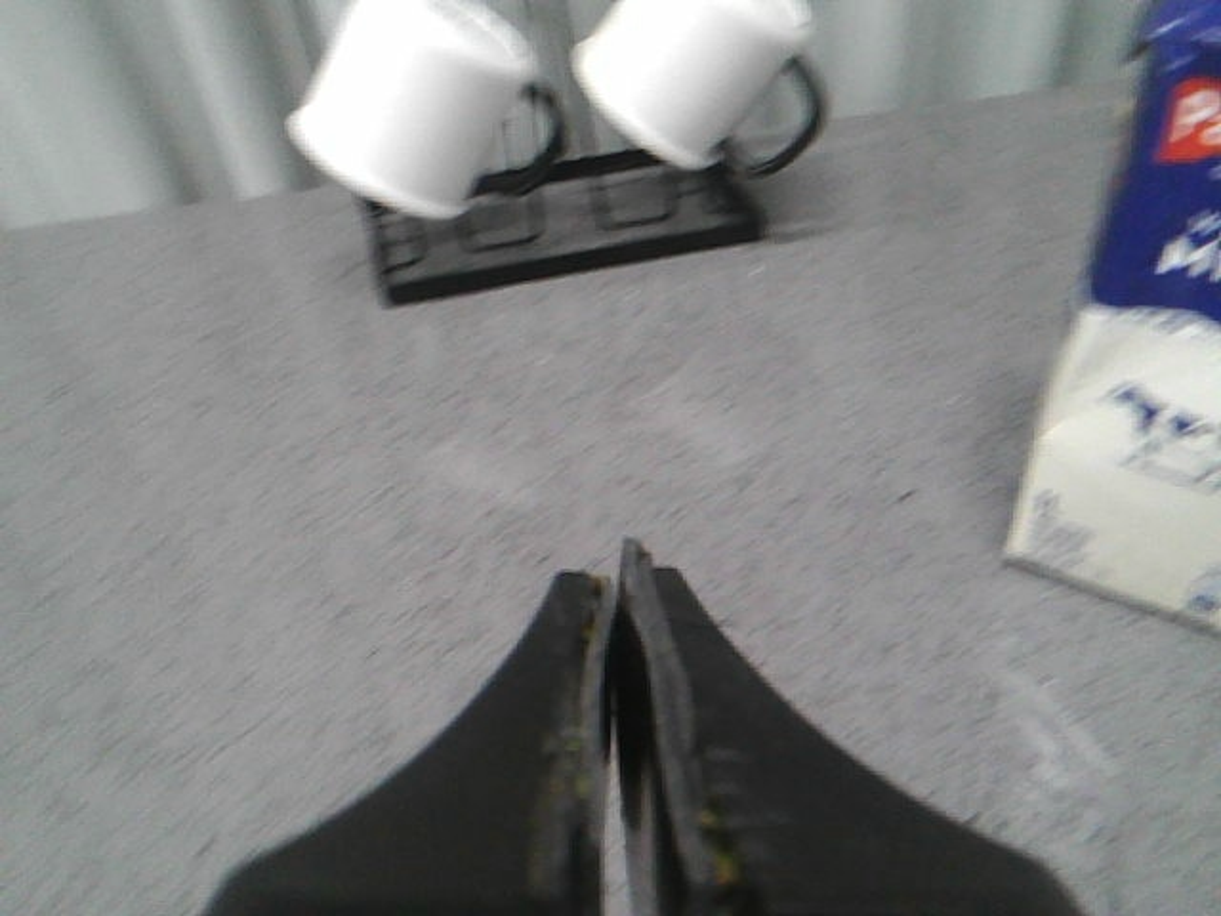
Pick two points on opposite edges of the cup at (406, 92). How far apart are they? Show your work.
Actual size ≈ 12.3 cm
Edge pixels: (328, 49), (547, 170)
Apparent size = sqrt((547 - 328)^2 + (170 - 49)^2) = 250 px
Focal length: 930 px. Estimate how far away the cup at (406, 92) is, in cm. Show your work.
Distance from the camera = focal length * actual size / apparent size = 930 * 12.3 / 250 = 45.8 cm
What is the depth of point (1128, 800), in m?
0.274
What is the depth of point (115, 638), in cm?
35.0
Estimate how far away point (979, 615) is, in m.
0.329
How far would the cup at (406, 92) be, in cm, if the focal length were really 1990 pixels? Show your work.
Distance from the camera = focal length * actual size / apparent size = 1990 * 12.3 / 250 = 97.9 cm
